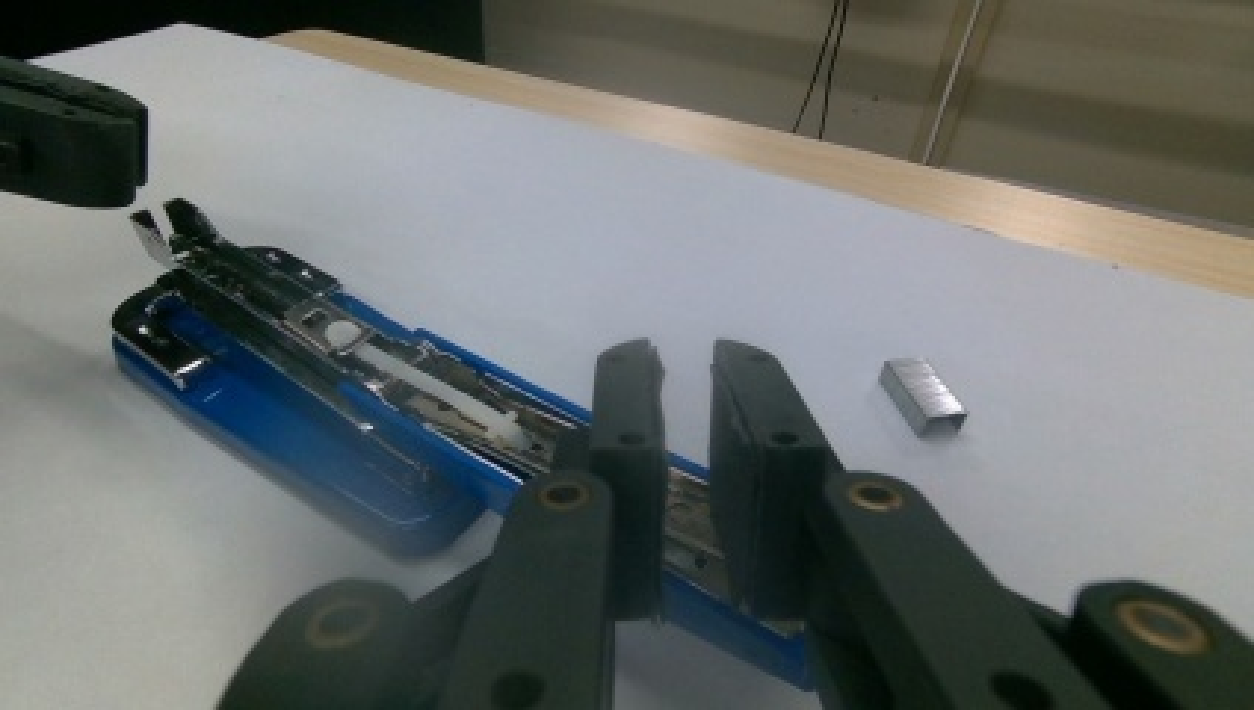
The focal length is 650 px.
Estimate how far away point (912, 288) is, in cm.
22.8
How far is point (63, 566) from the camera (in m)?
0.143
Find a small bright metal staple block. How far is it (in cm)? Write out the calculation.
Pixel: (924, 394)
Edges: (890, 357), (942, 422)
Size in pixels = sqrt((942 - 890)^2 + (422 - 357)^2) = 83 px
Actual size ≈ 2.4 cm
Depth = focal length * actual size / size in pixels = 650 * 2.4 / 83 = 18.8 cm
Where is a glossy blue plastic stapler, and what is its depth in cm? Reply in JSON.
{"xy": [317, 430], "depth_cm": 15.9}
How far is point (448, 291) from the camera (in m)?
0.224
